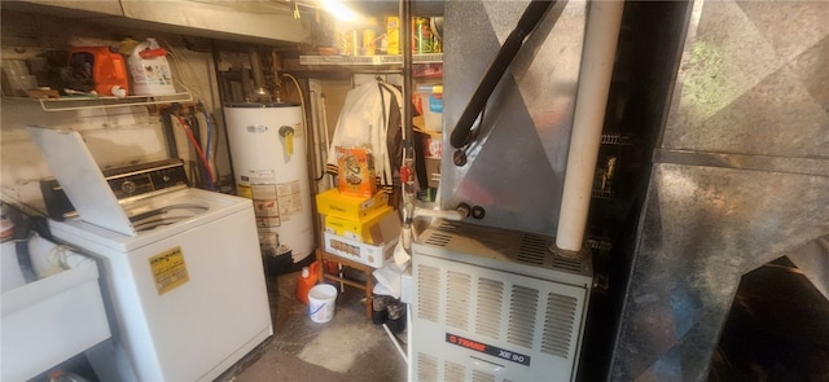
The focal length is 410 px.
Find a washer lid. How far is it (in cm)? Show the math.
Location: (82, 179)
Endpoints: (42, 127), (127, 235)
Size in the image = √((127 − 42)² + (235 − 127)²) = 137 px
Physical size ≈ 56.4 cm
Distance = focal length × physical size ÷ size in the image = 410 × 56.4 ÷ 137 = 168.8 cm
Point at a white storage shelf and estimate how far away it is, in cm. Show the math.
Location: (109, 101)
Endpoints: (40, 105), (192, 97)
Size in the image = √((192 − 40)² + (105 − 97)²) = 152 px
Physical size ≈ 66.9 cm
Distance = focal length × physical size ÷ size in the image = 410 × 66.9 ÷ 152 = 180.5 cm
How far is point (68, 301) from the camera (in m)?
1.644
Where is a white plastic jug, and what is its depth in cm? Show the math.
Location: (150, 70)
Endpoints: (144, 42), (157, 95)
Size in the image = √((157 − 144)² + (95 − 42)²) = 55 px
Physical size ≈ 27.0 cm
Distance = focal length × physical size ÷ size in the image = 410 × 27.0 ÷ 55 = 201.3 cm
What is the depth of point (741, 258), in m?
1.027
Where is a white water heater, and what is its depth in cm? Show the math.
Location: (273, 174)
Endpoints: (255, 102), (294, 262)
Size in the image = √((294 − 255)² + (262 − 102)²) = 165 px
Physical size ≈ 109.0 cm
Distance = focal length × physical size ÷ size in the image = 410 × 109.0 ÷ 165 = 270.8 cm
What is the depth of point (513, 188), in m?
1.358
